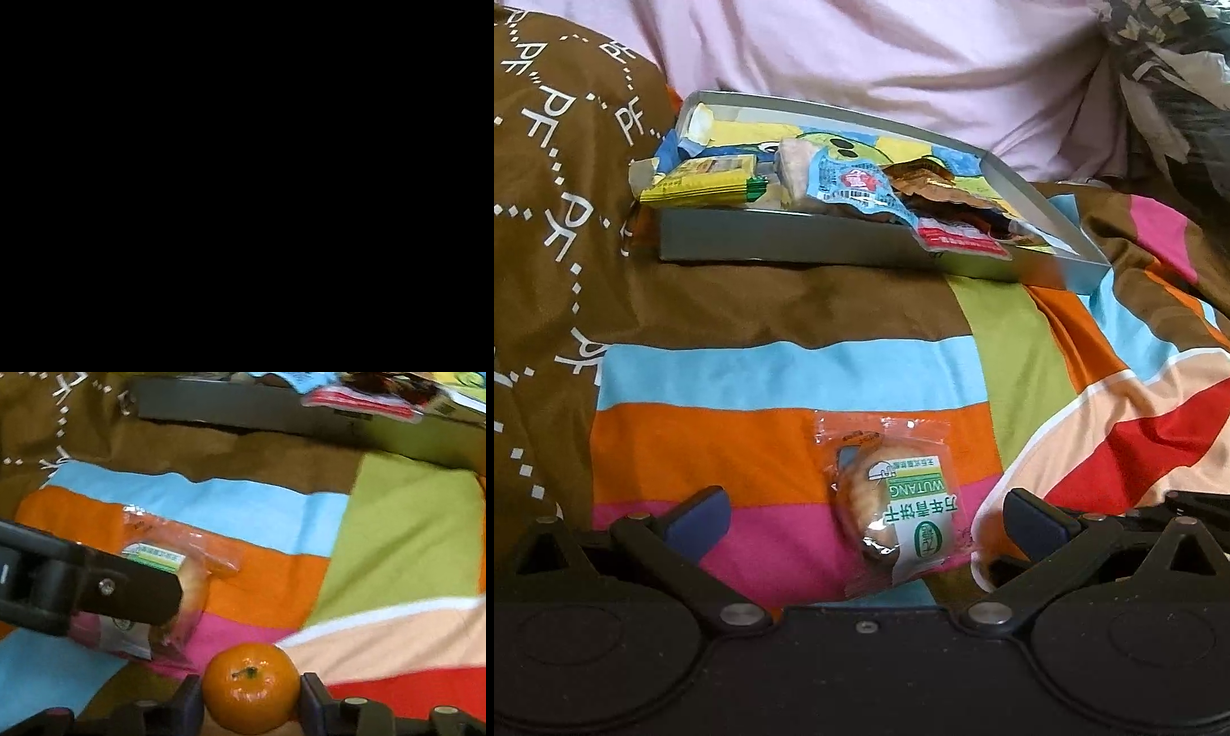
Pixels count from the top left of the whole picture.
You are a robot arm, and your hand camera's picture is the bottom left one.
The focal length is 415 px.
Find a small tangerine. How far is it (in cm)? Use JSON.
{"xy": [251, 687], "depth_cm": 12.2}
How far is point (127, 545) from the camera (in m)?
0.192
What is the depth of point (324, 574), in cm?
19.5
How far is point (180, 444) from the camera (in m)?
0.277
